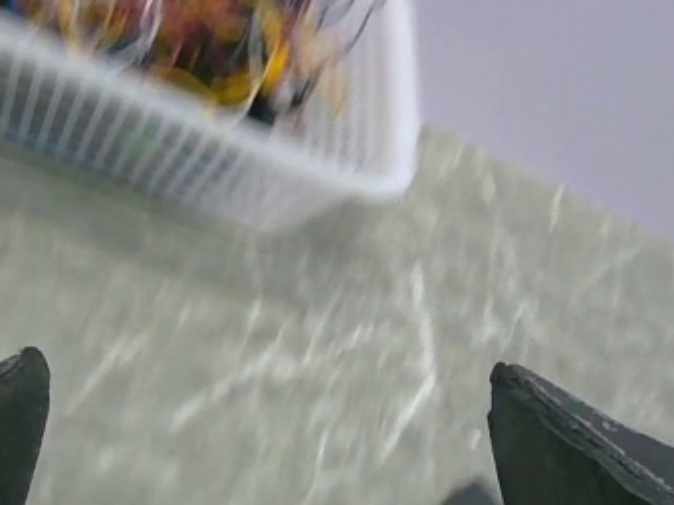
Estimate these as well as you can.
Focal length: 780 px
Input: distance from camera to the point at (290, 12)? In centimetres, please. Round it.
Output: 52 centimetres
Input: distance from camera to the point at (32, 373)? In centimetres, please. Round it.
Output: 14 centimetres
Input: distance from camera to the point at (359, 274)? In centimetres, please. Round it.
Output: 51 centimetres
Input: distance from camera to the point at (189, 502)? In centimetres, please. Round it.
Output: 36 centimetres
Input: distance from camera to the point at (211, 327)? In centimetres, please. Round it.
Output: 43 centimetres
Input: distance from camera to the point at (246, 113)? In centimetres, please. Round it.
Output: 42 centimetres
